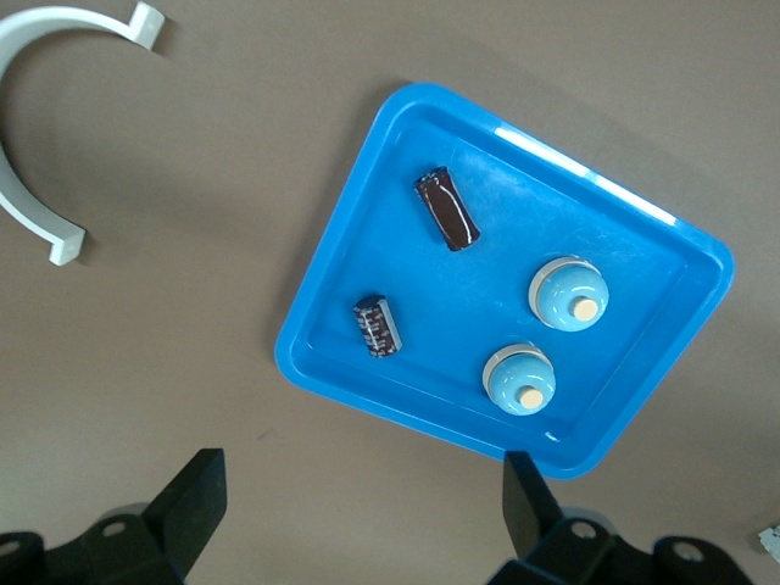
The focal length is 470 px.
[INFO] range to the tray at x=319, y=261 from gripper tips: 0.222 m
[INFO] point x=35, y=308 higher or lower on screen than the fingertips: higher
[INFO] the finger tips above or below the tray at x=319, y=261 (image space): below
